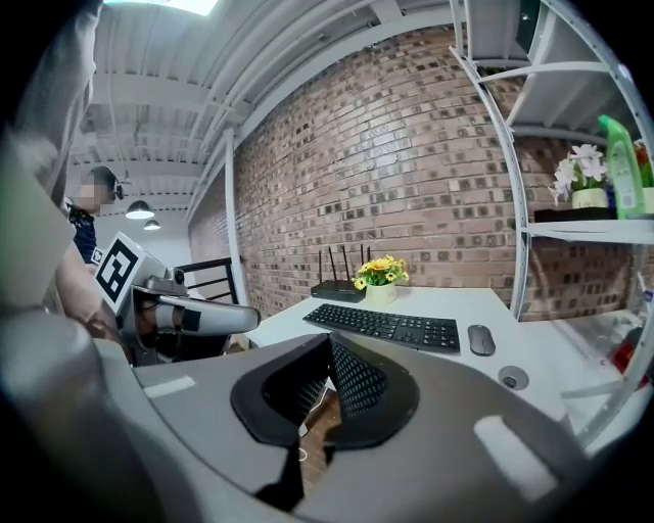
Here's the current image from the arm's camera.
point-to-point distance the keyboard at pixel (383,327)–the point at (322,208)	77.7 centimeters
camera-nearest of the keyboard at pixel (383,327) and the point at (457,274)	the keyboard at pixel (383,327)
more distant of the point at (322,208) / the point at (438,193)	the point at (322,208)
